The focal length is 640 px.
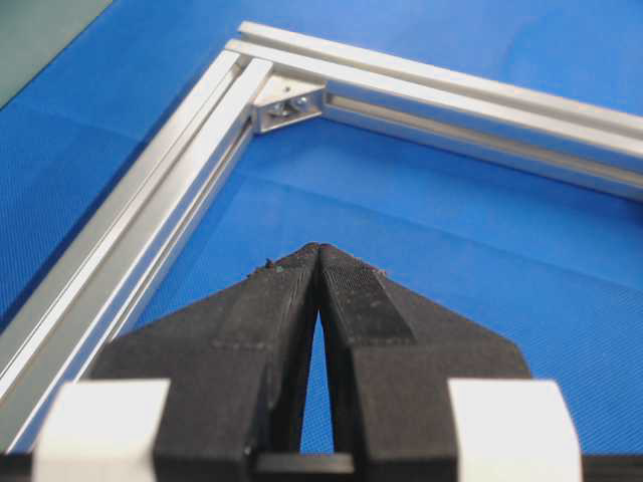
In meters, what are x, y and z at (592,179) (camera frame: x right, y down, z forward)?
(0.132, -0.027, 0.298)

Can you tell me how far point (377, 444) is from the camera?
64 millimetres

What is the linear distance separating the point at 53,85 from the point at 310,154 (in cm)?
14.9

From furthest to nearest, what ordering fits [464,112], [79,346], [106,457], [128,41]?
[128,41] → [464,112] → [79,346] → [106,457]

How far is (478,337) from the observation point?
3.19 inches

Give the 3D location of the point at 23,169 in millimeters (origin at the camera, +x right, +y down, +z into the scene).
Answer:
(-138, -33, 306)

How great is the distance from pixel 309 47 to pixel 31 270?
173 millimetres

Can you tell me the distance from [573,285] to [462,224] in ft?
0.175

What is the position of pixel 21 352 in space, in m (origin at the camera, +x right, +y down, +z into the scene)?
(-0.102, 0.041, 0.224)

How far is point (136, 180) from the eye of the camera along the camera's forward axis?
0.276 meters

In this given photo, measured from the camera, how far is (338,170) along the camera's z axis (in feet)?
1.016

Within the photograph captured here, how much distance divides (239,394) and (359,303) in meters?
0.035

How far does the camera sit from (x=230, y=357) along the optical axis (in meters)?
0.076

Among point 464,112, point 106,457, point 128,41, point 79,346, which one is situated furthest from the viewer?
point 128,41

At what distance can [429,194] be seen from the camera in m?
0.301

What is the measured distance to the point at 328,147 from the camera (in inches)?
12.60

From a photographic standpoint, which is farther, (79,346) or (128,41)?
(128,41)

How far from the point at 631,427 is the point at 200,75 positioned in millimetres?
269

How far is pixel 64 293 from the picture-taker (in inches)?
9.38

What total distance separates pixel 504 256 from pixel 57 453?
0.241 meters

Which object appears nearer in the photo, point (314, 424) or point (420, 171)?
point (314, 424)

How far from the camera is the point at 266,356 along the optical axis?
0.077 metres

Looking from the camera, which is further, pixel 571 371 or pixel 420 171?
pixel 420 171
